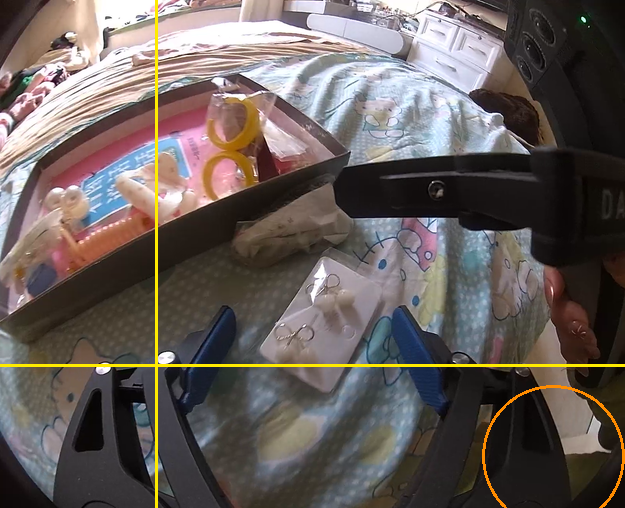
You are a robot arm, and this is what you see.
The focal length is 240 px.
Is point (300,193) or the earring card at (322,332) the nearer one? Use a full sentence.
From the camera's viewpoint, the closer of point (300,193) and the earring card at (322,332) is the earring card at (322,332).

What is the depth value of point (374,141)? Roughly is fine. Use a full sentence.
In this image, the depth of point (374,141) is roughly 9 inches.

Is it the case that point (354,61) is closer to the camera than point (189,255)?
no

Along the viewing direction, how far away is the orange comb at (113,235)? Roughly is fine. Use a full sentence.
The camera sees the orange comb at (113,235) at a depth of 5 inches.

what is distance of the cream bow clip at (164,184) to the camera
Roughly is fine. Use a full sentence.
Along the camera's viewing axis, the cream bow clip at (164,184) is 5 inches out.

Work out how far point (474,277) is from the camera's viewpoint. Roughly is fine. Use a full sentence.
The range from the camera to point (474,277) is 6 inches.

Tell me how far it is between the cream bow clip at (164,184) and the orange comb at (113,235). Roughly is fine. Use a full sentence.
The distance of the cream bow clip at (164,184) from the orange comb at (113,235) is about 2 inches.

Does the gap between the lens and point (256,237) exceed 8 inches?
no

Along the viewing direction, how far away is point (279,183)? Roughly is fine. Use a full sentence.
Point (279,183) has a depth from the camera of 5 inches.

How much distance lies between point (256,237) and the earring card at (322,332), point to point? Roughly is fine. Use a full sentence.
The direct distance between point (256,237) and the earring card at (322,332) works out to 2 inches.

